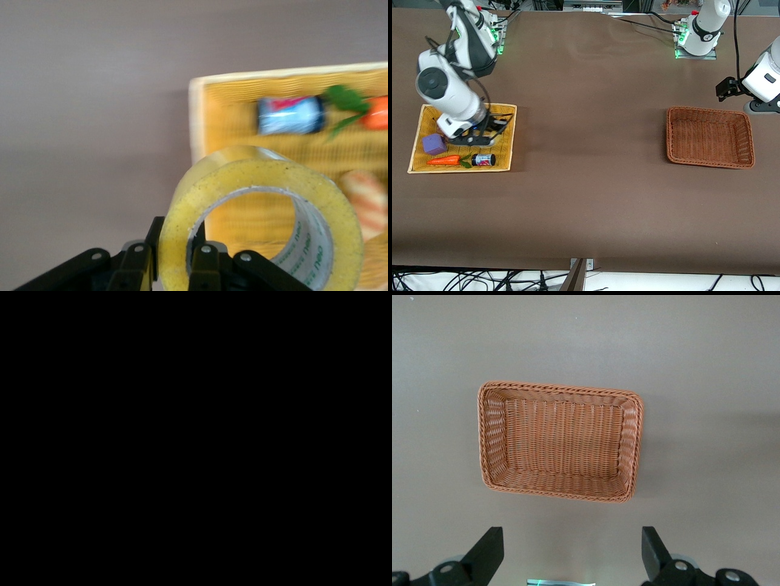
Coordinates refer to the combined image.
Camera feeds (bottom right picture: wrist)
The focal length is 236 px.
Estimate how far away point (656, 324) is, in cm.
48.1
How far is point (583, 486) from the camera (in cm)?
54.2
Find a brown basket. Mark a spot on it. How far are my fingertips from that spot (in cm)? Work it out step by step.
Where the fingertips would meet: pixel (573, 531), depth ≈ 16.4 cm
Brown basket: pixel (559, 388), depth ≈ 44.4 cm
Forward = object depth - fingertip depth = 44.4 - 16.4 = 28.0 cm
Right of the fingertips ≈ -4.4 cm
Down from the fingertips ≈ -16.5 cm
Total distance = √(forward² + right² + down²) = √(28.0² + (-4.4)² + (-16.5)²) = 32.8 cm
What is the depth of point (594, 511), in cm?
59.2
